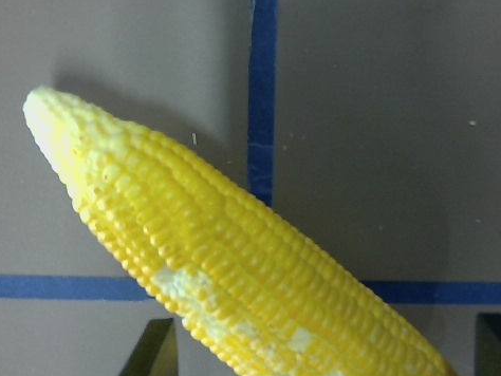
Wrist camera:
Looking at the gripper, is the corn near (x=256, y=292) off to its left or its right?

Left.

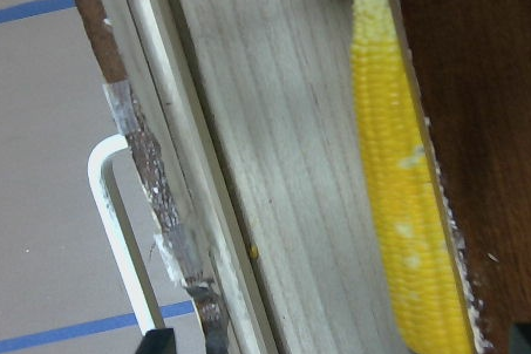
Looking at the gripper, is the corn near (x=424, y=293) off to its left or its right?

Right.

